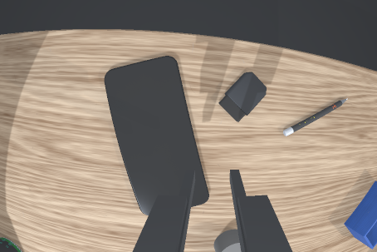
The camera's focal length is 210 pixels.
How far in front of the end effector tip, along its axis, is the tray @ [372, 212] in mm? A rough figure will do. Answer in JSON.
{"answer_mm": 53}
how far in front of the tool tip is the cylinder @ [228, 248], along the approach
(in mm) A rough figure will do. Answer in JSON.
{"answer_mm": 18}
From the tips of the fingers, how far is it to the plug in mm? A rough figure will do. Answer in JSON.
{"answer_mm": 89}
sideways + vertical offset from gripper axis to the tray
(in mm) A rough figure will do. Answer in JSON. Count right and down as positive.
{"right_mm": 249, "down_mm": 119}
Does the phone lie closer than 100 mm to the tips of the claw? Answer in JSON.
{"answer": true}
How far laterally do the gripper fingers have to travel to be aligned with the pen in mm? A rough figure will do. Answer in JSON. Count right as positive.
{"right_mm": 121}
